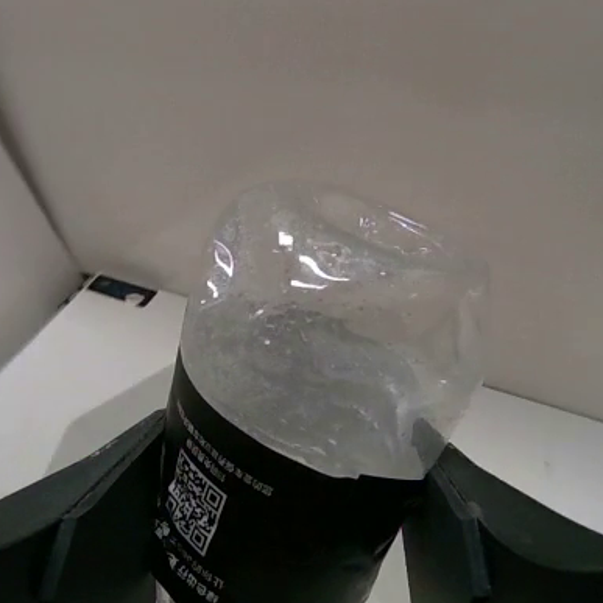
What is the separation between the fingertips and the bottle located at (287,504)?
The bottle located at (287,504) sits 1.4 inches from the gripper's fingertips.
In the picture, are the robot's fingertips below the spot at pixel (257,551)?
No.
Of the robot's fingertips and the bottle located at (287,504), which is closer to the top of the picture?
The robot's fingertips are nearer the top of the picture than the bottle located at (287,504).
